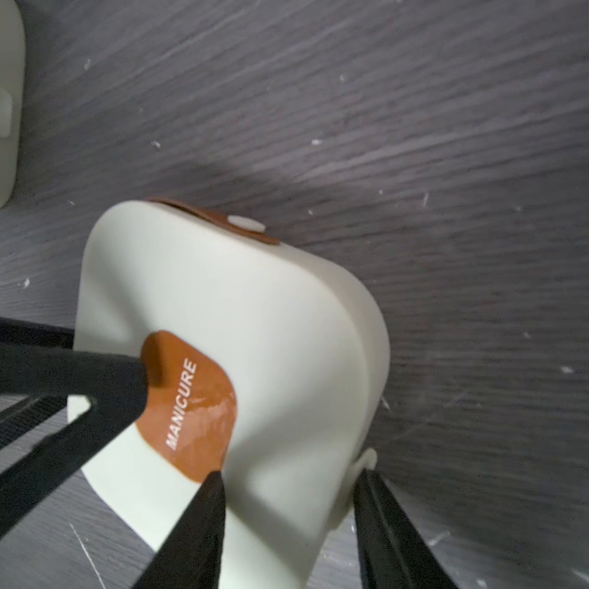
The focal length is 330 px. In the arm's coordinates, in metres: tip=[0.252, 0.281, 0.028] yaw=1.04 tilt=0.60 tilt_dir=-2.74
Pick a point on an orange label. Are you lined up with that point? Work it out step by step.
Orange label: at (185, 422)
Spot straight below the gripper: (306, 484)
Gap right in the picture ≈ -0.033 m
Gap up in the picture ≈ 0.015 m
Picture right, in the arm's axes = (cos(yaw), sin(yaw)) = (cos(1.04), sin(1.04)) = (0.506, 0.862)
Picture up, in the arm's axes = (-sin(yaw), cos(yaw)) = (-0.862, 0.506)
Move = gap right × picture right + gap up × picture up = -0.033 × (0.506, 0.862) + 0.015 × (-0.862, 0.506) = (-0.030, -0.021) m
New position = tip + move = (0.252, 0.281) + (-0.030, -0.021) = (0.222, 0.260) m
Distance to move = √((-0.030)² + (-0.021)²) = 0.037 m
Lined up (within 0.02 m)? 0.037 ≥ 0.02, so no
